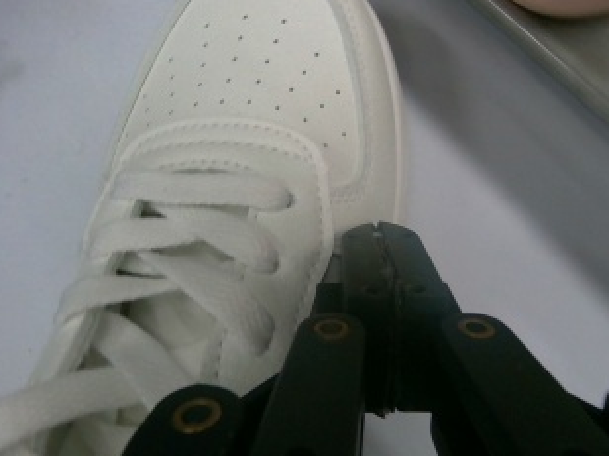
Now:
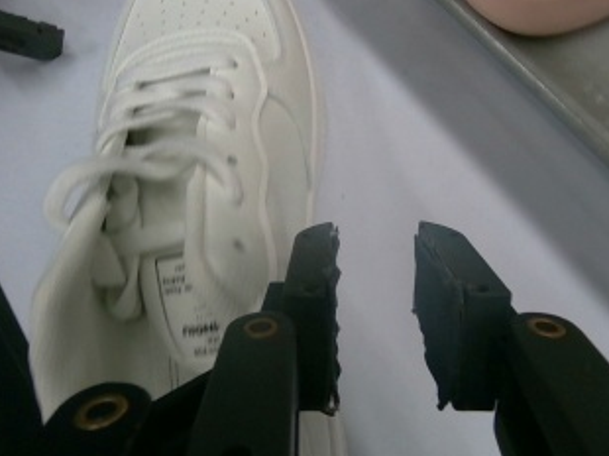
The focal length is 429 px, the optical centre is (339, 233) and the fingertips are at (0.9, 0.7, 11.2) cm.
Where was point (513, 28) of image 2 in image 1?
[543, 10]
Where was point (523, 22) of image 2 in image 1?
[554, 3]
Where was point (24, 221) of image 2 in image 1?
out of view
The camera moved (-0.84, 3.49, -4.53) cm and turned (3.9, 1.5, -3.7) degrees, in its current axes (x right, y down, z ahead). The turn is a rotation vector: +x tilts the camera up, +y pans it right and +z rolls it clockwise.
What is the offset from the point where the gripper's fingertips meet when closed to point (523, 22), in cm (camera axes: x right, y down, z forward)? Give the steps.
Match in image 1: (554, 3)
Lens distortion: small
With the camera's turn undone = (554, 3) rotated by (-3.9, -1.5, 3.7) degrees = (546, 55)
Shift in y = 55 − 22 = 33 px
Pixels from centre = 55 − 233 = -178 px
Depth = (focal length × move down − pixels from centre × move ahead) / shift = (429 × 3.49 − (-178) × (-4.53)) / 33 = (1497.21 − 806.34) / 33 = 690.87 / 33 = 20.9 cm
Right of the camera = (x − centre x) × depth / focal length = (523 − 339) × 20.9 / 429 = 9.0 cm
Down from the camera = (y − centre y) × depth / focal length = (22 − 233) × 20.9 / 429 = -10.3 cm
Offset = (right, down, depth) − fingertips = (9.0, -10.3, 20.9) − (0.9, 0.7, 11.2) = (8.1, -11.0, 9.7) cm
Between the fingers? no
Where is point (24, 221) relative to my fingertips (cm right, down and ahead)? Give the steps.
Match in image 1: out of view, so can't triangulate
Depth by eye ≈ 22.7 cm
Right of the camera = (x − centre x) × depth / focal length = (24 − 339) × 22.7 / 429 = -16.7 cm
Down from the camera = (y − centre y) × depth / focal length = (221 − 233) × 22.7 / 429 = -0.6 cm
Offset = (right, down, depth) − fingertips = (-16.7, -0.6, 22.7) − (0.9, 0.7, 11.2) = (-17.6, -1.3, 11.5) cm
Between the fingers? no
